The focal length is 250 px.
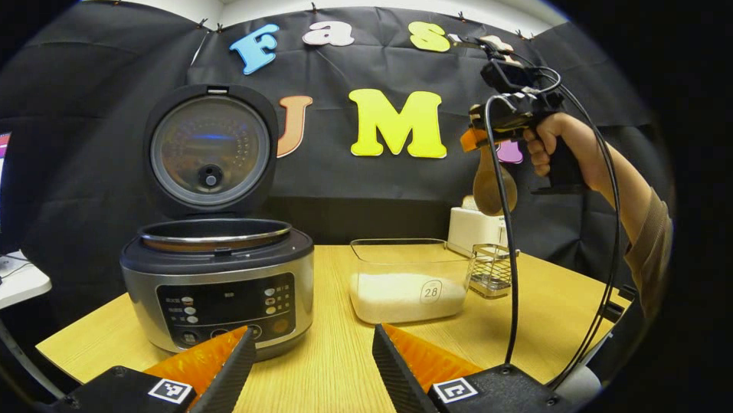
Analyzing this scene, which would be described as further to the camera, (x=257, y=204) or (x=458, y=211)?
(x=458, y=211)

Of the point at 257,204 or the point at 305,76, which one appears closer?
the point at 257,204

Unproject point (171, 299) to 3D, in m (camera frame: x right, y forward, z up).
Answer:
(-0.138, 0.122, -0.076)

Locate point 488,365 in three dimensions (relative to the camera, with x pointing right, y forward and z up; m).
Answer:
(0.153, 0.195, -0.194)

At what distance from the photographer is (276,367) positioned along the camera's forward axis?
0.18 metres

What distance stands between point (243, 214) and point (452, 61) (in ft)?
3.04

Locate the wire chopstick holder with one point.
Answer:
(492, 270)

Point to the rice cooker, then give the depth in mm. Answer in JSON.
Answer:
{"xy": [217, 287], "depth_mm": 144}

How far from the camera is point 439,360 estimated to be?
0.09 meters

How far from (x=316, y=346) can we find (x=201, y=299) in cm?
16.0

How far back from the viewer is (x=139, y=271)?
0.11 metres

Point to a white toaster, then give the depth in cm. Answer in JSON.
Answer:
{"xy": [470, 227], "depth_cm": 64.4}

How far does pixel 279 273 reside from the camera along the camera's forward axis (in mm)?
181

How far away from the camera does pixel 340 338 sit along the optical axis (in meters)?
0.26

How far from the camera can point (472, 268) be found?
31.5 cm

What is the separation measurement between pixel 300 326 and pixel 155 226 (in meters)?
0.22

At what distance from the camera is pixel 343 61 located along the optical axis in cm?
73.6

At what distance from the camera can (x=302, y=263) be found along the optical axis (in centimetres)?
20.4

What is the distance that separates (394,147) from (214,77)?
0.79 metres
